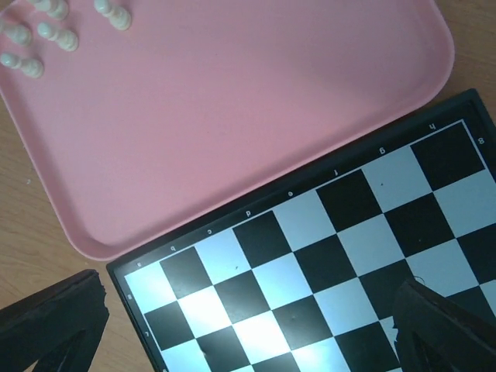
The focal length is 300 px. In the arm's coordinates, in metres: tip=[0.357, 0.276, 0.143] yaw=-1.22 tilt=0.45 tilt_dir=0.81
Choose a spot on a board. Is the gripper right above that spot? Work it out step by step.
Board: at (283, 280)
Where the gripper would land: (287, 228)
Gap right in the picture ≈ -0.002 m
Gap up in the picture ≈ -0.038 m
Picture right, in the arm's axes = (cos(yaw), sin(yaw)) = (cos(-1.22), sin(-1.22)) = (0.344, -0.939)
Picture up, in the arm's axes = (-sin(yaw), cos(yaw)) = (0.939, 0.344)
Move = gap right × picture right + gap up × picture up = -0.002 × (0.344, -0.939) + (-0.038) × (0.939, 0.344) = (-0.036, -0.011) m
Target = tip + move = (0.357, 0.276) + (-0.036, -0.011) = (0.321, 0.265) m
Length of the move = √((-0.036)² + (-0.011)²) = 0.038 m
Lined up (within 0.02 m)? 0.038 ≥ 0.02, so no
